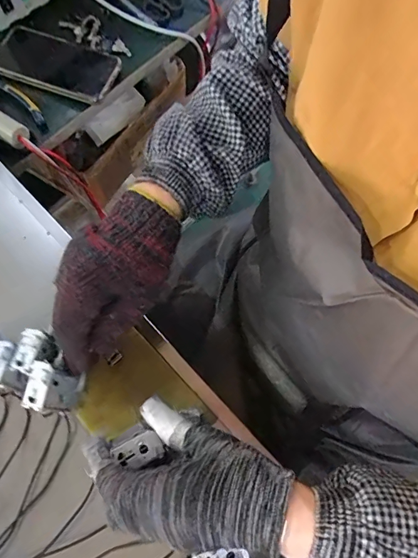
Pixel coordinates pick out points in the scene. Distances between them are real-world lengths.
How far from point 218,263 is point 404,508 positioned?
1.080 feet

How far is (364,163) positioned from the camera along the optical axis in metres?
0.238

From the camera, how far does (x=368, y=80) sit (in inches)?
8.95

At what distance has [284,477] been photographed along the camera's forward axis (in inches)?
10.46

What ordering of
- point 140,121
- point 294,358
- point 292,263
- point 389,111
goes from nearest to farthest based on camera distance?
point 389,111
point 292,263
point 294,358
point 140,121

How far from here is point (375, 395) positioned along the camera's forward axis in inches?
9.97

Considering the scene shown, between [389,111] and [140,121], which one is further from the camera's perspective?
[140,121]

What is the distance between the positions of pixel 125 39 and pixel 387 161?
53.3 centimetres

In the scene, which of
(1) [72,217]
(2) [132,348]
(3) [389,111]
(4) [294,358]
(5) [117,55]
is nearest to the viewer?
(3) [389,111]

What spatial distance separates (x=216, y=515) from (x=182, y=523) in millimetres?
22

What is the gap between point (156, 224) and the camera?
333 millimetres

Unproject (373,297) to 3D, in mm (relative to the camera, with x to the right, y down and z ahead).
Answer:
(87, 10, 223)

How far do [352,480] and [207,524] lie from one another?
105mm

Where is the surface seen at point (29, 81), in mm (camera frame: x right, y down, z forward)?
(-245, -266, 594)

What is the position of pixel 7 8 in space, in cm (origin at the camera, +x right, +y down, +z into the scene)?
(-27.5, -36.6, 60.4)

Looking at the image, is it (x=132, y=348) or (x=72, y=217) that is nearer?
(x=132, y=348)

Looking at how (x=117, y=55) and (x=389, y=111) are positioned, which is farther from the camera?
(x=117, y=55)

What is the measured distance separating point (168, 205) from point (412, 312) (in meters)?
0.203

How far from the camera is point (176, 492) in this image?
0.834 ft

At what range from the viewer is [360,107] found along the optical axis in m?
0.233

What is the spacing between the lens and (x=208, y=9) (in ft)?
2.169

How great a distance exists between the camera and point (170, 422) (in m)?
0.307
